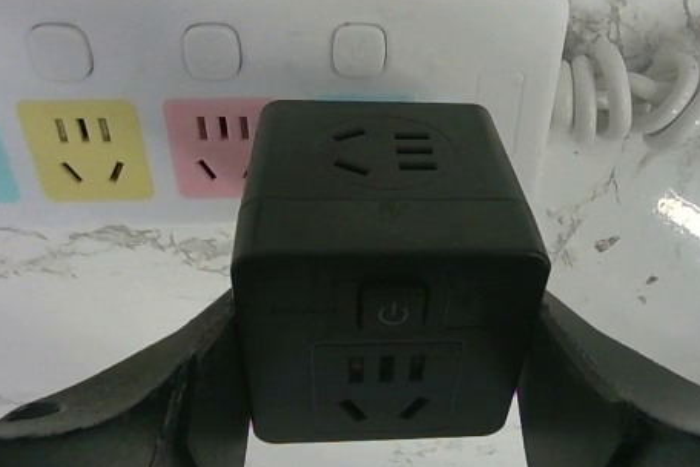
How much jaw opening does the black cube adapter plug require?
6 cm
nearer the camera? the black cube adapter plug or the white power strip
The black cube adapter plug
How far would I have to move to get from the white power strip @ column 137, row 68 to the black cube adapter plug @ column 390, row 268 in a straight line?
11 cm
